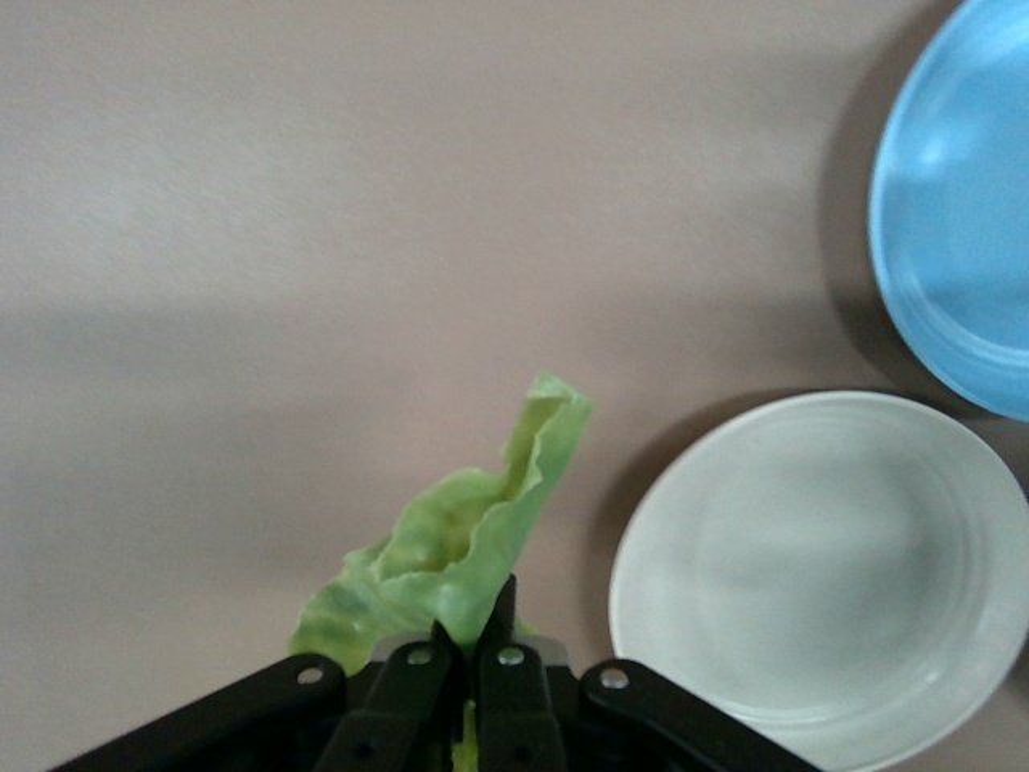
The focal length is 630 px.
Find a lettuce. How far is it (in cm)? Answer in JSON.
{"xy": [467, 554], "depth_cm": 13.9}
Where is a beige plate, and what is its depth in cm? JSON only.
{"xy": [820, 579], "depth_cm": 30.3}
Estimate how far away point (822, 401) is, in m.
0.272
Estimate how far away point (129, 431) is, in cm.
29.2
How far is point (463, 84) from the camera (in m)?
0.261
